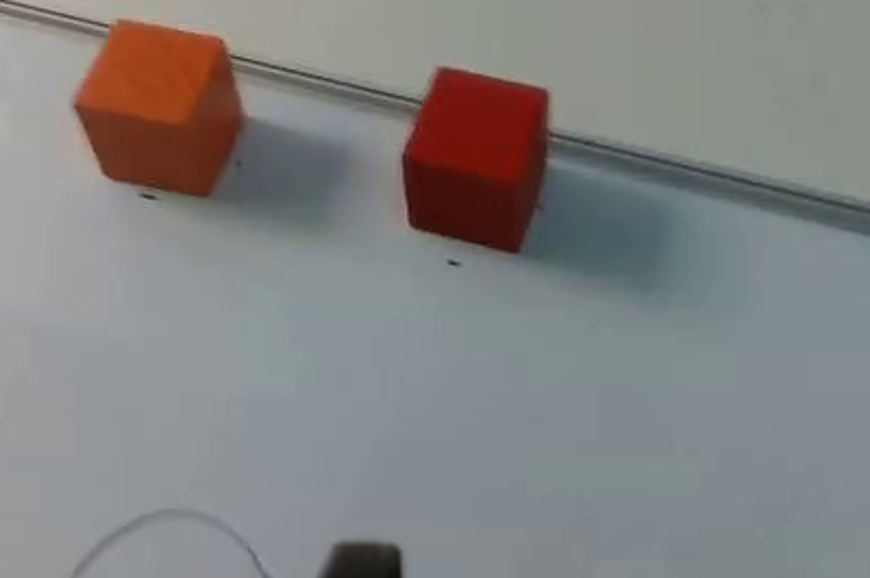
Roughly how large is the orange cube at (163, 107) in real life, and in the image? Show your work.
True span: about 7.2 cm
Edges: (79, 91), (241, 123)
Apparent span = sqrt((241 - 79)^2 + (123 - 91)^2) = 165 px
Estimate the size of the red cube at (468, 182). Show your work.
True span: about 6.8 cm
Edges: (454, 238), (494, 80)
Apparent span = sqrt((494 - 454)^2 + (238 - 80)^2) = 163 px
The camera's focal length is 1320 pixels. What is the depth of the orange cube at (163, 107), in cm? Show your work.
Distance from the camera = focal length * true span / apparent span = 1320 * 7.2 / 165 = 57.6 cm
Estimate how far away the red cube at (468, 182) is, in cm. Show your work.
Distance from the camera = focal length * true span / apparent span = 1320 * 6.8 / 163 = 55.1 cm
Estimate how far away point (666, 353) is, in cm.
52.7
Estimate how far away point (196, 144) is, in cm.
55.2
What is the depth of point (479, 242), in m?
0.55
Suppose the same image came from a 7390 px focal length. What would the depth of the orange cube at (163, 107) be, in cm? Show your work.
Distance from the camera = focal length * true span / apparent span = 7390 * 7.2 / 165 = 322.5 cm
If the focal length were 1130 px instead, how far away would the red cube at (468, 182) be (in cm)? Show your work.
Distance from the camera = focal length * true span / apparent span = 1130 * 6.8 / 163 = 47.1 cm
